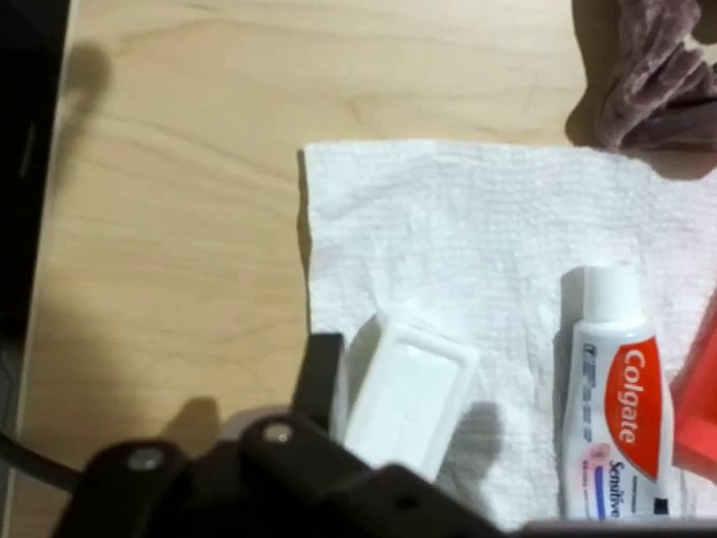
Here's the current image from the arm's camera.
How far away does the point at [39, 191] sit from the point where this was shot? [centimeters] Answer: 72.7 centimeters
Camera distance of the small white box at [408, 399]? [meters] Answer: 0.222 meters
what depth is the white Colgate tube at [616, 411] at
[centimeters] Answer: 22.5 centimeters
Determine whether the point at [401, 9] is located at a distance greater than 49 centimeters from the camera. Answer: no
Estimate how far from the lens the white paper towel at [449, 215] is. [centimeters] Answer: 23.5 centimeters
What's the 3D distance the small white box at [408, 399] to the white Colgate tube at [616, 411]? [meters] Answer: 0.065 meters
